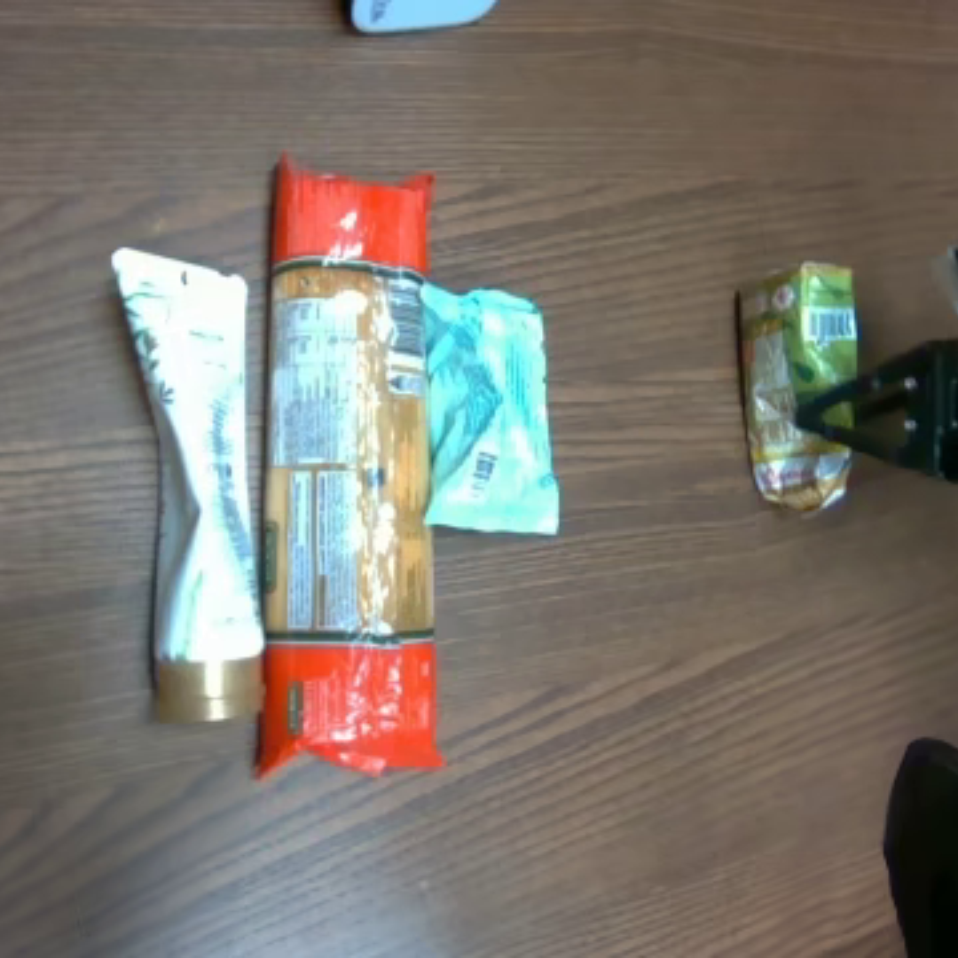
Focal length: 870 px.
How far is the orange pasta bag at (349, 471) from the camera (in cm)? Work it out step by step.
Actual size ≈ 28.4 cm
Endpoints: (349, 182), (349, 767)
Size in pixels = 767 − 182 = 585 px
Distance = focal length × actual size ÷ size in pixels = 870 × 28.4 ÷ 585 = 42.2 cm
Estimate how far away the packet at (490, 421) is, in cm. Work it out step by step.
Actual size ≈ 12.3 cm
Endpoints: (489, 290), (492, 530)
Size in pixels = √((492 − 489)² + (530 − 290)²) = 240 px
Distance = focal length × actual size ÷ size in pixels = 870 × 12.3 ÷ 240 = 44.6 cm
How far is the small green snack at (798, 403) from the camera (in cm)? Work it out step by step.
Actual size ≈ 14.3 cm
Endpoints: (798, 267), (798, 512)
Size in pixels = 512 − 267 = 245 px
Distance = focal length × actual size ÷ size in pixels = 870 × 14.3 ÷ 245 = 50.8 cm
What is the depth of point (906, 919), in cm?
8.8
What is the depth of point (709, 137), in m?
0.546
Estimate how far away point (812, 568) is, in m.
0.528
